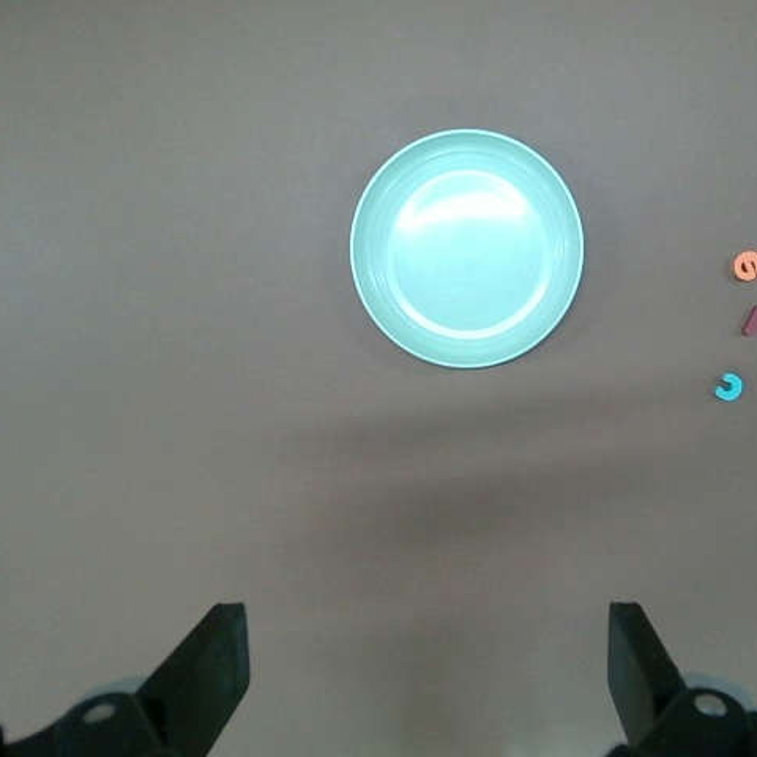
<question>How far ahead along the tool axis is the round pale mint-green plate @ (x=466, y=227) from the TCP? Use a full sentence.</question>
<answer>For the fingertips to be even with the round pale mint-green plate @ (x=466, y=227), the arm must advance 38.2 centimetres.</answer>
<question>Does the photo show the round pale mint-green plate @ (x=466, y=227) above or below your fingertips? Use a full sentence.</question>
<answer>The round pale mint-green plate @ (x=466, y=227) appears above the fingertips in the photo.</answer>
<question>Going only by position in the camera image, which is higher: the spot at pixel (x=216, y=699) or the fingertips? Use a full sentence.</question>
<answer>In the camera image, the fingertips appear higher than the spot at pixel (x=216, y=699).</answer>
